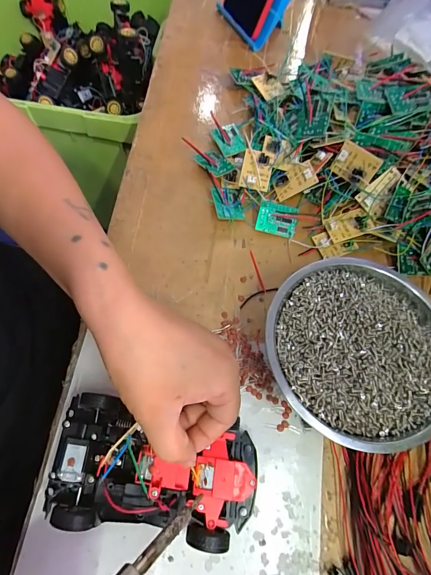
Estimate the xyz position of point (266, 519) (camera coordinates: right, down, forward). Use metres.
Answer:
(0.037, 0.172, 0.235)

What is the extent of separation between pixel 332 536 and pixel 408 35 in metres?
0.43

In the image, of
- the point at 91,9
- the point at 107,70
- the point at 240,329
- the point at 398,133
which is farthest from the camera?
the point at 91,9

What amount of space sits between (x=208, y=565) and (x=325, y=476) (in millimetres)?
108

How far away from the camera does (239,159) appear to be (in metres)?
0.36

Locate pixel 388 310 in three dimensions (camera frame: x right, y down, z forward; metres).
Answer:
(0.133, 0.018, 0.263)

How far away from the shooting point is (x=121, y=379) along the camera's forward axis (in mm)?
179

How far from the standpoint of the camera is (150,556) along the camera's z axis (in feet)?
0.54

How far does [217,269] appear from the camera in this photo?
315mm

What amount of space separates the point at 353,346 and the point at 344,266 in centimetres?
6.9

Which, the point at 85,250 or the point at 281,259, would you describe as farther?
the point at 281,259

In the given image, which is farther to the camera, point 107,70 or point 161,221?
point 107,70

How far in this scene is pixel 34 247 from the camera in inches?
8.51

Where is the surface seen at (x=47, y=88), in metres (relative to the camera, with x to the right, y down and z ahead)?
(-0.279, -0.329, 0.536)

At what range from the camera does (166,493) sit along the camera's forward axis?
0.674 ft

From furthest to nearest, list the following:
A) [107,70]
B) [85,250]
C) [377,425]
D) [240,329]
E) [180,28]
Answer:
[107,70], [180,28], [240,329], [377,425], [85,250]

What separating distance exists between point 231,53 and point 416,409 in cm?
45.8

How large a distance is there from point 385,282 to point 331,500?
0.593 feet

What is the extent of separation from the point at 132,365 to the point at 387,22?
1.315 ft

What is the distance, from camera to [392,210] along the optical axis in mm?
312

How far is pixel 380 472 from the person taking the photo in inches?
10.00

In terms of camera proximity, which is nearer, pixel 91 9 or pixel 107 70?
pixel 107 70

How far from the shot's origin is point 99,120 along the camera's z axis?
465mm
